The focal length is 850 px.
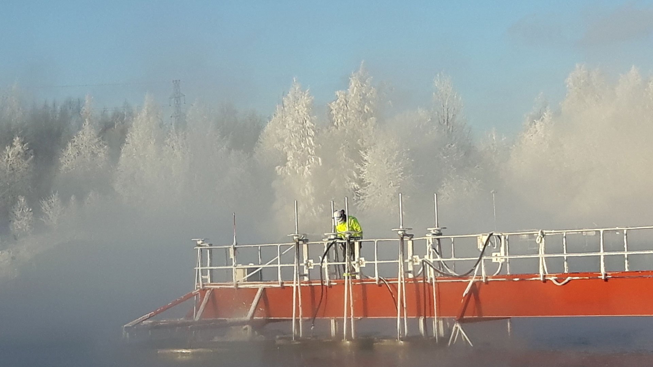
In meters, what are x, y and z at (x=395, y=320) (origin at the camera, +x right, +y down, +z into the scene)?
(3.06, 6.10, 37.94)

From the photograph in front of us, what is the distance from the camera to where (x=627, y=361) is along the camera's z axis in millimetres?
23562

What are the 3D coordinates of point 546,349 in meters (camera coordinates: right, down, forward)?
(6.93, 5.24, 26.94)

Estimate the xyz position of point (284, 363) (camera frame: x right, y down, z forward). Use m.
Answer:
(-1.24, 5.31, 25.16)

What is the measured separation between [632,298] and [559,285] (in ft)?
5.95

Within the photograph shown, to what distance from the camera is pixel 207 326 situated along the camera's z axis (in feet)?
89.6

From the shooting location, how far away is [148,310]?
152ft

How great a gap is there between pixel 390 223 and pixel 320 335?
41.9 m

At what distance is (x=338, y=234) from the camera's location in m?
25.6

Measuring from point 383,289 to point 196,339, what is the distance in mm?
7016

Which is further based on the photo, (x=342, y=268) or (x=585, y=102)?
(x=585, y=102)

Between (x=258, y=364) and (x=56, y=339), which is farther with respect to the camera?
(x=56, y=339)

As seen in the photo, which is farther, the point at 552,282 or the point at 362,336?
the point at 362,336

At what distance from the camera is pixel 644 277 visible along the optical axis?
846 inches

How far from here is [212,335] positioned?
28.7 meters

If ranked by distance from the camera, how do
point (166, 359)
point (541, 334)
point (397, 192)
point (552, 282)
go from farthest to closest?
point (397, 192)
point (541, 334)
point (166, 359)
point (552, 282)

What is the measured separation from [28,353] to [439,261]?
1717 cm

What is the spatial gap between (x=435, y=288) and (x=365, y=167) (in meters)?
46.3

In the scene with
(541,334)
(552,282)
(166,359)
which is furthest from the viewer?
(541,334)

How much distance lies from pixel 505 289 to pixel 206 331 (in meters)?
11.1

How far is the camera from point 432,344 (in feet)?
80.9

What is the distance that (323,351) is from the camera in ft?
85.1

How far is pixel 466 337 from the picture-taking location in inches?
964
